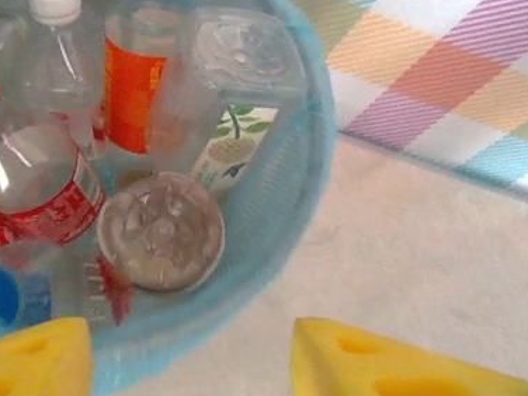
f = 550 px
So in this frame, is the bottle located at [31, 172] off to the right or the left of the gripper? left
Would a 30 cm advance along the gripper axis move the fingertips beyond the level of the bottle? Yes
